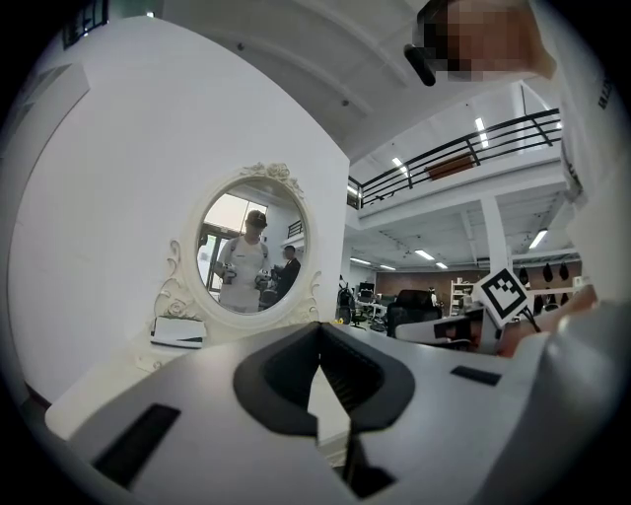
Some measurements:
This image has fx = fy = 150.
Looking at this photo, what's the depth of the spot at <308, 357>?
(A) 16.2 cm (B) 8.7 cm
(B) 8.7 cm

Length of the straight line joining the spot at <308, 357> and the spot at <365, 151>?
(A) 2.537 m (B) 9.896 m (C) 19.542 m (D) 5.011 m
(D) 5.011 m

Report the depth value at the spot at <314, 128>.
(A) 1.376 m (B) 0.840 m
(B) 0.840 m

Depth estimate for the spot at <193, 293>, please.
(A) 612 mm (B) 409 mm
(B) 409 mm

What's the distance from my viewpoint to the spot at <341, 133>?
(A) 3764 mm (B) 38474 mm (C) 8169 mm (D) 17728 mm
(A) 3764 mm

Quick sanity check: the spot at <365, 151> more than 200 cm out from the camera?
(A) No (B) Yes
(B) Yes

